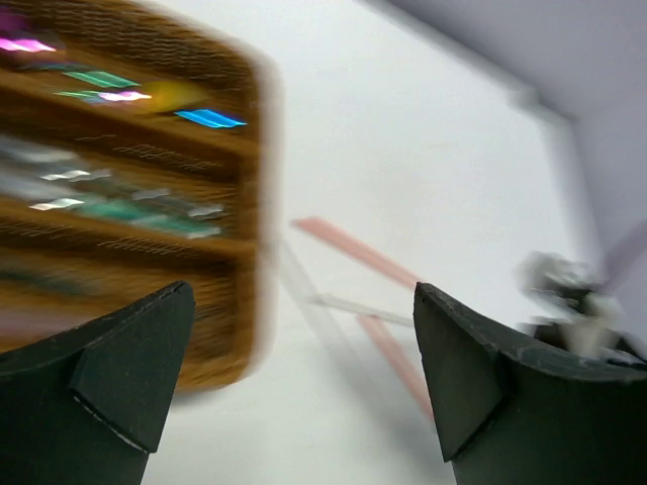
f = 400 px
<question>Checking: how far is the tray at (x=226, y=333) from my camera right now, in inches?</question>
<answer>Approximately 11.9 inches.</answer>
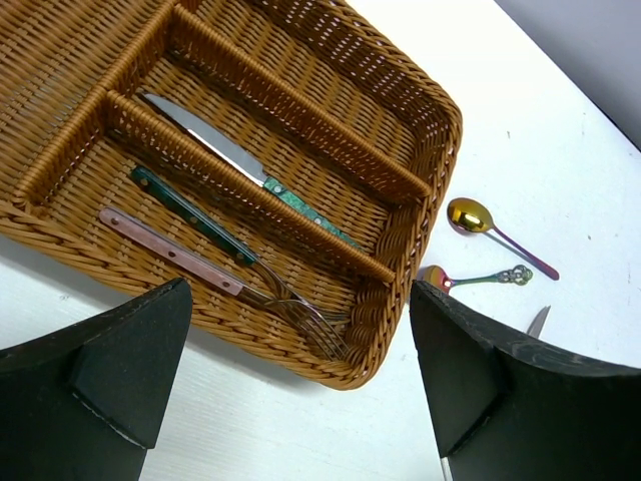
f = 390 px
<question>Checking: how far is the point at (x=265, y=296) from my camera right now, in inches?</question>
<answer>Approximately 12.2 inches.</answer>
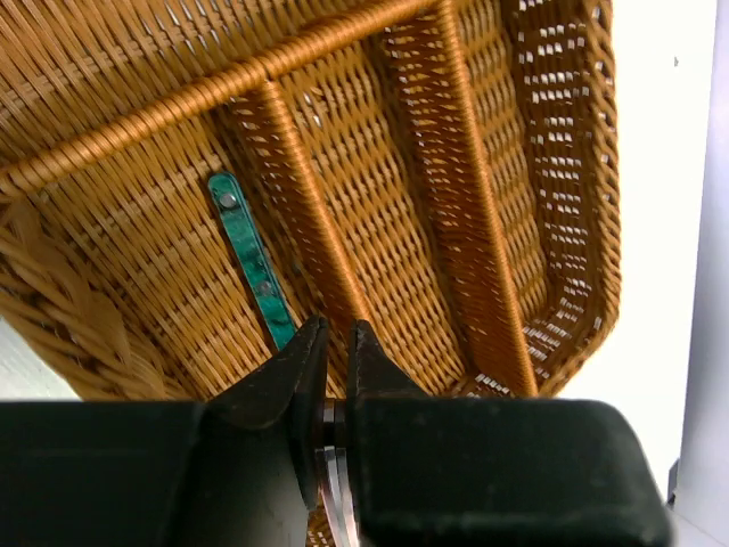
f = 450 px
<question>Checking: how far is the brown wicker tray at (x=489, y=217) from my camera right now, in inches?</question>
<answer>Approximately 9.1 inches.</answer>
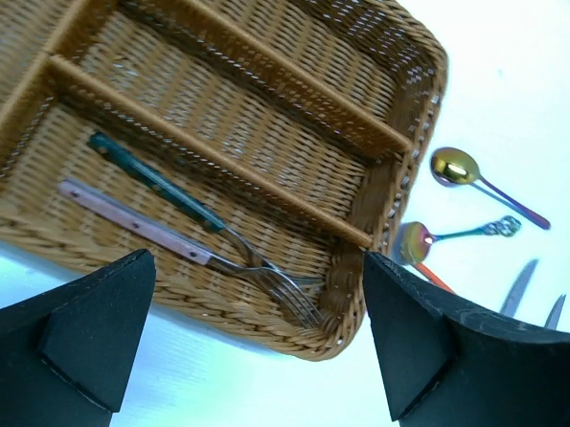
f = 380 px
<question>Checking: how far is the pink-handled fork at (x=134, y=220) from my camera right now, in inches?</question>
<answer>Approximately 10.4 inches.</answer>
